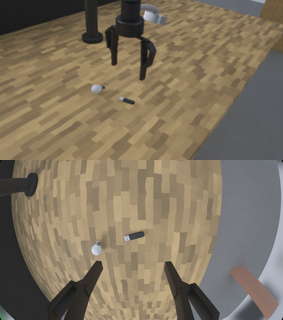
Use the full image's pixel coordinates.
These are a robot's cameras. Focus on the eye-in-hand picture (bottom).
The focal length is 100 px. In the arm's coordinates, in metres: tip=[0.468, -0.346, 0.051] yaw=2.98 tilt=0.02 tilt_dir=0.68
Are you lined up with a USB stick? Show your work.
USB stick: pixel (134, 236)
Spot straight below the gripper: (136, 238)
Offset right in the image: about -0.003 m
Offset up in the image: about 0.007 m
Image right, in the arm's axes = (cos(yaw), sin(yaw)) = (cos(2.98), sin(2.98)) = (-0.987, 0.161)
Image up, in the arm's axes = (-sin(yaw), cos(yaw)) = (-0.161, -0.987)
Move = offset right * image right + offset up * image up = -0.003 * (-0.987, 0.161) + 0.007 * (-0.161, -0.987) = (0.002, -0.007) m
Target = tip + move = (0.468, -0.346) + (0.002, -0.007) = (0.470, -0.353) m
Distance to move = sqrt(0.002^2 + (-0.007)^2) = 0.007 m
Lined up (within 0.02 m)? 0.007 < 0.02, so yes
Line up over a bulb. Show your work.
Bulb: pixel (96, 248)
Spot straight below the gripper: (136, 238)
Offset right in the image: about -0.095 m
Offset up in the image: about -0.019 m
Image right, in the arm's axes = (cos(yaw), sin(yaw)) = (cos(2.98), sin(2.98)) = (-0.987, 0.161)
Image up, in the arm's axes = (-sin(yaw), cos(yaw)) = (-0.161, -0.987)
Move = offset right * image right + offset up * image up = -0.095 * (-0.987, 0.161) + (-0.019) * (-0.161, -0.987) = (0.097, 0.003) m
Target = tip + move = (0.468, -0.346) + (0.097, 0.003) = (0.565, -0.343) m
Distance to move = sqrt(0.097^2 + 0.003^2) = 0.097 m
Lined up before the move (within 0.02 m)? 0.097 >= 0.02, so no
